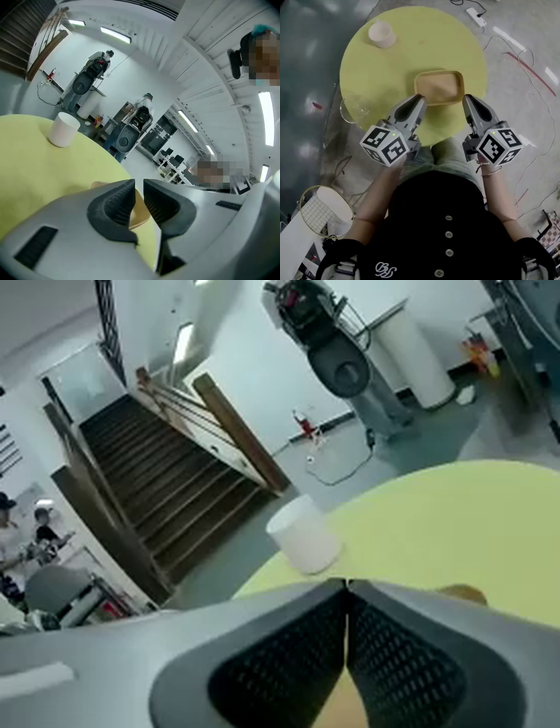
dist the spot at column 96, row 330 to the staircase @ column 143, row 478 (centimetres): 520
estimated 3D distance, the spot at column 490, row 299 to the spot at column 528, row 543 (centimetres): 192
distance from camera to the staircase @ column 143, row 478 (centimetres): 360
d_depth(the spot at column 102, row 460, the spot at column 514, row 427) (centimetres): 288
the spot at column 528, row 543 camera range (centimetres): 22
